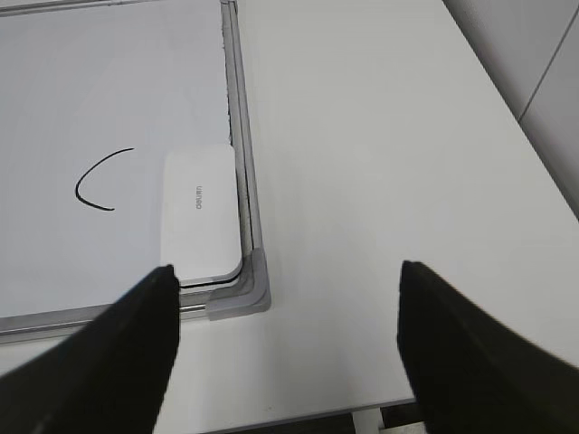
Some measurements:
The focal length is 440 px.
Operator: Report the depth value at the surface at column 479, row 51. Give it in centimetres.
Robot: 52.6 centimeters.
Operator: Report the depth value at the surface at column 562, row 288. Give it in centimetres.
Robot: 34.1 centimeters.
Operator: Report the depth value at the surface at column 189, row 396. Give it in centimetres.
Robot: 30.7 centimeters.
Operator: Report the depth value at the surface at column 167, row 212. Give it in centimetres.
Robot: 35.3 centimeters.
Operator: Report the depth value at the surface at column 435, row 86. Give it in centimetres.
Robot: 47.8 centimeters.
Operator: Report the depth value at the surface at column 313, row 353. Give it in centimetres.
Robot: 32.0 centimeters.
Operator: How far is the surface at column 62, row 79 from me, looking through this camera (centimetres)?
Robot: 49.7 centimeters.
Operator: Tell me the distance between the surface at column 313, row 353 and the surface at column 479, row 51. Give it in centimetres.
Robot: 40.8 centimeters.
